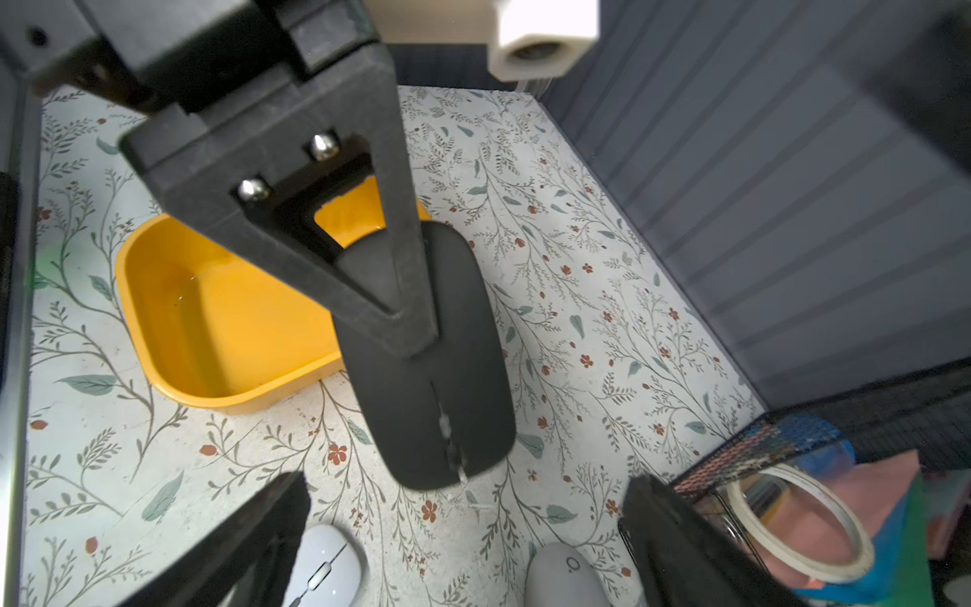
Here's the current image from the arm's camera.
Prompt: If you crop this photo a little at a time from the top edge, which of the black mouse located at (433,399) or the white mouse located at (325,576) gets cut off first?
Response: the black mouse

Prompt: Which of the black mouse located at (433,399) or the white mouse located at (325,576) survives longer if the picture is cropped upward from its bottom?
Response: the black mouse

